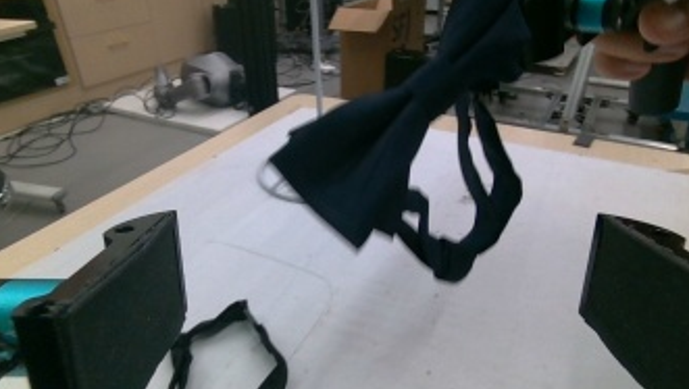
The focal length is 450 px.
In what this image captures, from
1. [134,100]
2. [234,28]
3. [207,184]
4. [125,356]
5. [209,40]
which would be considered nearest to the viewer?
[125,356]

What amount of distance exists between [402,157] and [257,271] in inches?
9.08

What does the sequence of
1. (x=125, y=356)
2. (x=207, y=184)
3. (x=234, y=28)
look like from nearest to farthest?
(x=125, y=356) → (x=207, y=184) → (x=234, y=28)

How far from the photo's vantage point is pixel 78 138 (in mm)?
2231

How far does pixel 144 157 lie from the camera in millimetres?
2038

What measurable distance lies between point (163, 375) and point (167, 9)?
3.141 m

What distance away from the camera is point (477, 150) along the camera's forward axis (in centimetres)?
54.2

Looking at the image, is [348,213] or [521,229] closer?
[348,213]

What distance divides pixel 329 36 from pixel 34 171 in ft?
6.758

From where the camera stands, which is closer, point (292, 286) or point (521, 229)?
point (292, 286)

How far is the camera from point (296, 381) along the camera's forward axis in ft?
0.869

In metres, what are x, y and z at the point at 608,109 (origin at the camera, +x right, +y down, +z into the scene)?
(1.341, -0.432, 2.317)

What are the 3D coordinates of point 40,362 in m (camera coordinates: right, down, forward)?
(-0.037, 0.021, 0.053)

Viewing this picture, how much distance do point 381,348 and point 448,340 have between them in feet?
0.145

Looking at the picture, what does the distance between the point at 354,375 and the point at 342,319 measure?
0.046 meters

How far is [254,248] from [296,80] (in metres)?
2.765

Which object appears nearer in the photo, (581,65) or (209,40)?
(581,65)

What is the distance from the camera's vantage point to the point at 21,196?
166.0 centimetres

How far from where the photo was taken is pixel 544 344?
289mm

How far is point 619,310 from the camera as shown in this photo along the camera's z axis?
0.245 feet

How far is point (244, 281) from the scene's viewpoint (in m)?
0.342

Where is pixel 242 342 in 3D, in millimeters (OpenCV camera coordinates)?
(-67, 97, 291)

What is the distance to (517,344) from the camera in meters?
0.289
